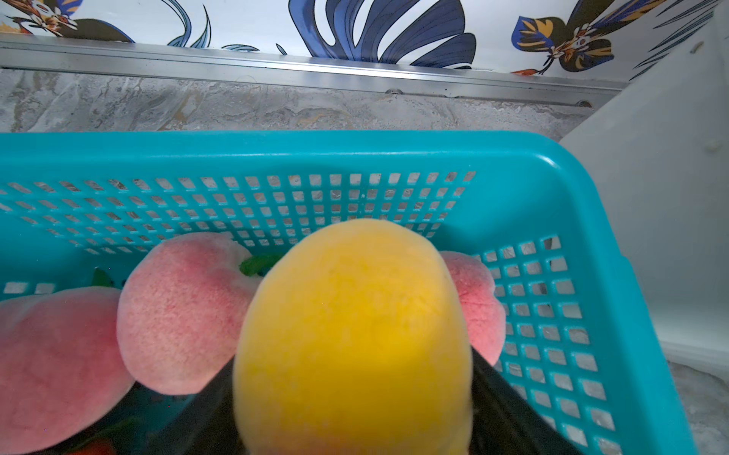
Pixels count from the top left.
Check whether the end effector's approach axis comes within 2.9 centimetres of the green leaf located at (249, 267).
no
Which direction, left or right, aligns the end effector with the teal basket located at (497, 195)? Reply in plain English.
To grasp the teal basket located at (497, 195), the jaws have to slide right.
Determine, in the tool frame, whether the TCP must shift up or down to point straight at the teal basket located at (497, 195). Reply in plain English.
In the gripper's frame, the vertical direction toward the teal basket located at (497, 195) is up.
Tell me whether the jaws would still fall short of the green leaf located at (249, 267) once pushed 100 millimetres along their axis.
no
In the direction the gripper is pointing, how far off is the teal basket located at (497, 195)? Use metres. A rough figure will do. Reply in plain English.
The forward distance from the fingertips along the gripper's axis to the teal basket located at (497, 195) is 0.08 metres.
